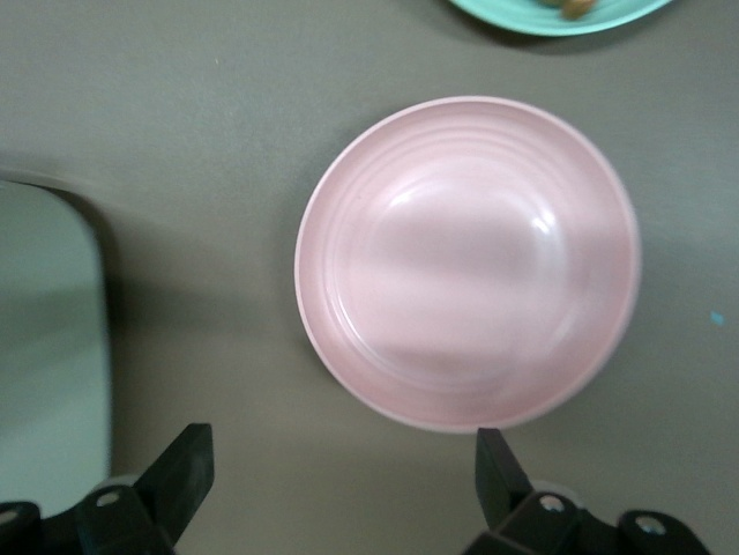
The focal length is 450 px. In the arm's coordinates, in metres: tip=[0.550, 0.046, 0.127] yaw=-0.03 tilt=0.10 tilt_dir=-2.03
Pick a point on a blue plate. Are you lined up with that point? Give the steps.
Blue plate: at (524, 20)
Spot straight below the gripper: (365, 341)
Error right in the image ~ 0.092 m
Error up in the image ~ 0.185 m
Image right, in the arm's axes = (cos(yaw), sin(yaw)) = (cos(-0.03), sin(-0.03)) = (1.000, -0.030)
Image up, in the arm's axes = (-sin(yaw), cos(yaw)) = (0.030, 1.000)
Move = error right * image right + error up * image up = 0.092 * (1.000, -0.030) + 0.185 * (0.030, 1.000) = (0.098, 0.182) m
Goal = tip + move = (0.550, 0.046) + (0.098, 0.182) = (0.648, 0.228) m
Length of the move = sqrt(0.098**2 + 0.182**2) = 0.207 m
Lined up (within 0.02 m)? 0.207 >= 0.02, so no
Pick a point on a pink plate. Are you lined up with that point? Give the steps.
Pink plate: at (468, 257)
Spot straight below the gripper: (365, 341)
Error right in the image ~ 0.066 m
Error up in the image ~ 0.054 m
Image right, in the arm's axes = (cos(yaw), sin(yaw)) = (cos(-0.03), sin(-0.03)) = (1.000, -0.030)
Image up, in the arm's axes = (-sin(yaw), cos(yaw)) = (0.030, 1.000)
Move = error right * image right + error up * image up = 0.066 * (1.000, -0.030) + 0.054 * (0.030, 1.000) = (0.068, 0.052) m
Goal = tip + move = (0.550, 0.046) + (0.068, 0.052) = (0.618, 0.098) m
Length of the move = sqrt(0.068**2 + 0.052**2) = 0.086 m
Lined up (within 0.02 m)? 0.086 >= 0.02, so no
